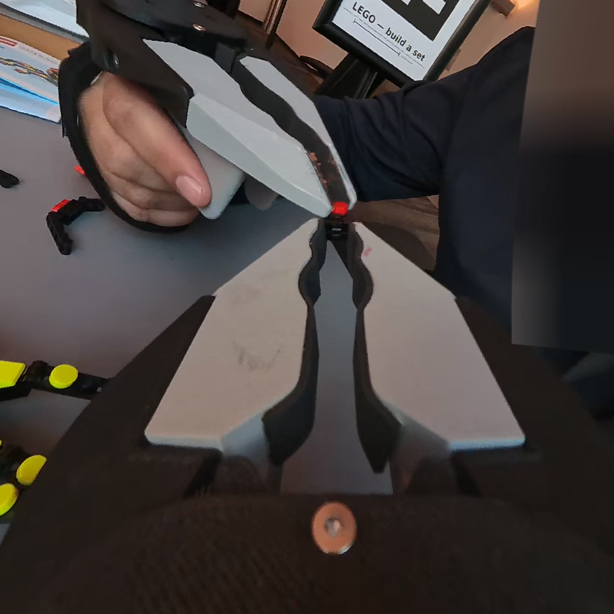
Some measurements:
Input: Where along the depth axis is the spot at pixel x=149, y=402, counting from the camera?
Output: 7.5 centimetres.
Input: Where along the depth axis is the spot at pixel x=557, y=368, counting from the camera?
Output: 27.0 centimetres.
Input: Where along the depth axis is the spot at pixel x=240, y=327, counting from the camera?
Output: 8.9 centimetres.
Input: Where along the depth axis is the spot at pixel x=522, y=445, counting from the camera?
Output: 6.4 centimetres.
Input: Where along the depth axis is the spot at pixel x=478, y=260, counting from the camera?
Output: 30.8 centimetres.
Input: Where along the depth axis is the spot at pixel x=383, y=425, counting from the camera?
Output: 7.3 centimetres.
